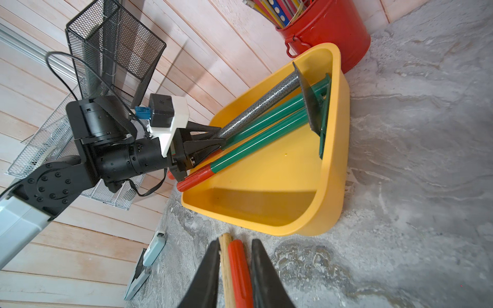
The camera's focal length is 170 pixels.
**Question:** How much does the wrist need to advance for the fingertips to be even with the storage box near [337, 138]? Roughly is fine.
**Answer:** 10 cm

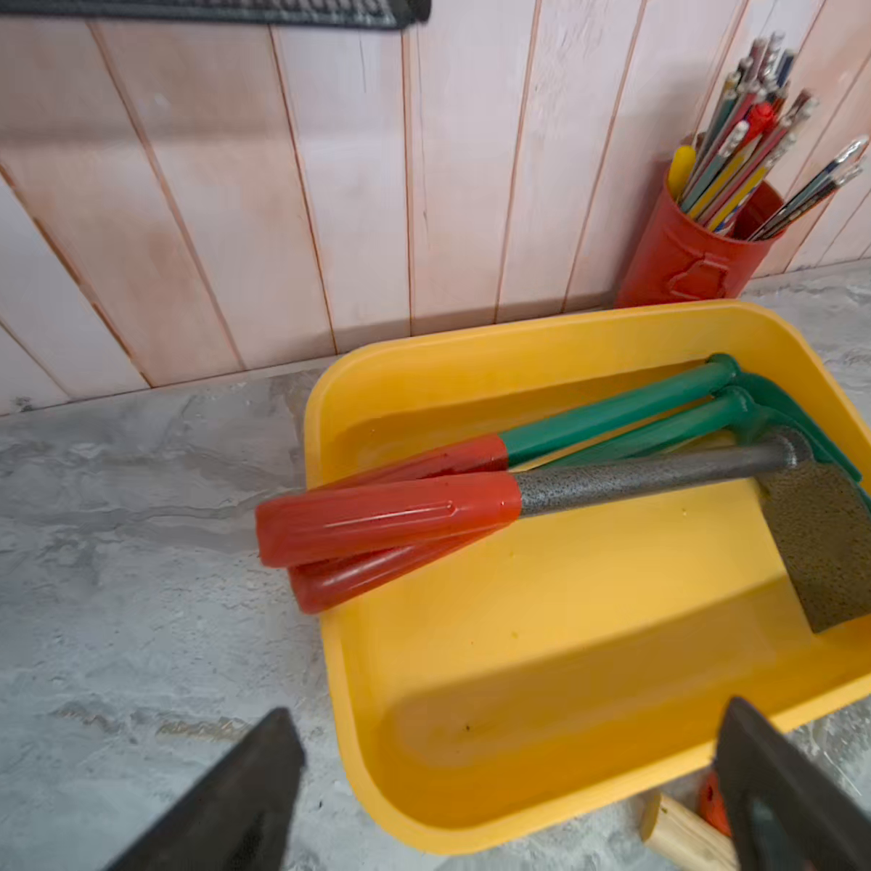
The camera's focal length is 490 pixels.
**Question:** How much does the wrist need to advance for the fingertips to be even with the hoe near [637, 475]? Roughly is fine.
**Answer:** 17 cm

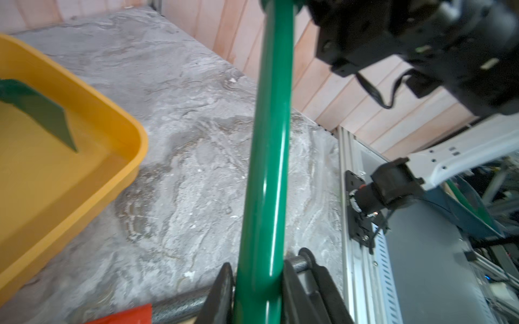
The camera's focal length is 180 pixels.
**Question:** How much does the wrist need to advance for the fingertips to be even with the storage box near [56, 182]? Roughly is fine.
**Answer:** 13 cm

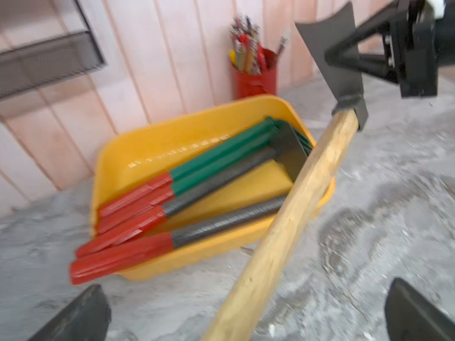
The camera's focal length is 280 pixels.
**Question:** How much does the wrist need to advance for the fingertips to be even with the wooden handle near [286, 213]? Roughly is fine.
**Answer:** 11 cm

